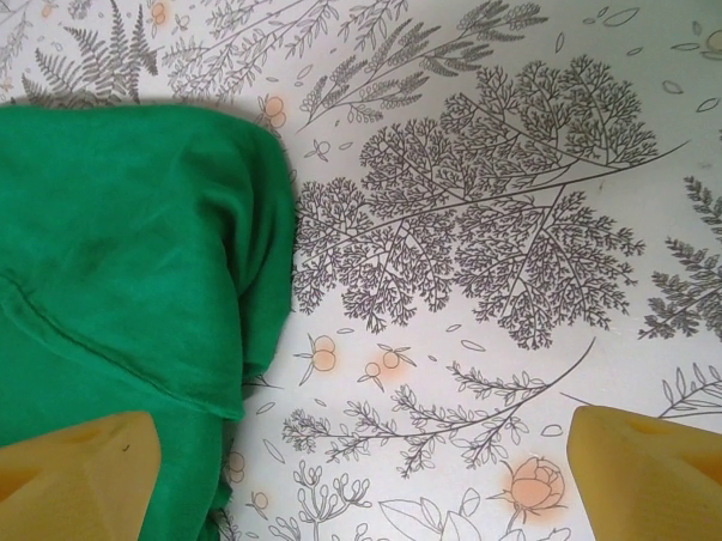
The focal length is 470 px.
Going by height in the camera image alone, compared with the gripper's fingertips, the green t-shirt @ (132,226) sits higher.
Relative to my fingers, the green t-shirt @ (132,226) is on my left.
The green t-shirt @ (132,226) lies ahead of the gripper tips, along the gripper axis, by 137 millimeters.
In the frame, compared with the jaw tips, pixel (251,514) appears lower.
